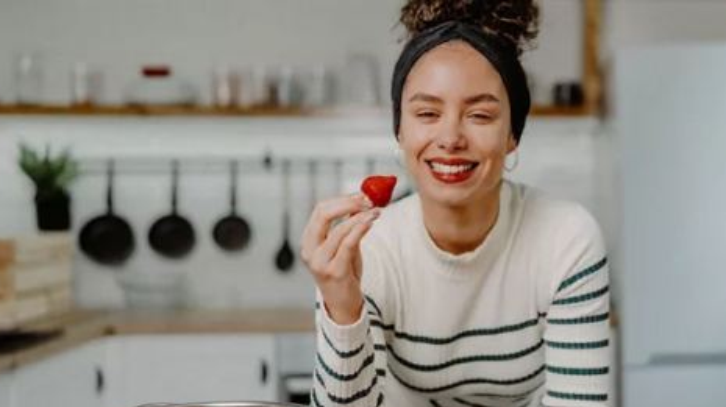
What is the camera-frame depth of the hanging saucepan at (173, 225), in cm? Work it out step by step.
Edge pixels: (178, 162), (150, 246)
Physical size parallel to the image plane ≈ 30.7 cm
Size in the image = √((178 - 150)² + (246 - 162)²) = 89 px
Focal length ≈ 1030 px
Depth = focal length · physical size / size in the image = 1030 · 30.7 / 89 = 355.3 cm
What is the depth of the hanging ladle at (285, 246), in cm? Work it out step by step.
Edge pixels: (284, 160), (284, 272)
Physical size parallel to the image plane ≈ 39.1 cm
Size in the image = 272 - 160 = 112 px
Depth = focal length · physical size / size in the image = 1030 · 39.1 / 112 = 359.6 cm
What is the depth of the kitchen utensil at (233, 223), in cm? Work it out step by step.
Edge pixels: (229, 162), (247, 246)
Physical size parallel to the image plane ≈ 29.8 cm
Size in the image = √((247 - 229)² + (246 - 162)²) = 86 px
Depth = focal length · physical size / size in the image = 1030 · 29.8 / 86 = 356.9 cm
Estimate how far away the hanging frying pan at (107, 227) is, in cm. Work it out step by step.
Edge pixels: (113, 161), (79, 246)
Physical size parallel to the image plane ≈ 31.6 cm
Size in the image = √((113 - 79)² + (246 - 161)²) = 92 px
Depth = focal length · physical size / size in the image = 1030 · 31.6 / 92 = 353.8 cm
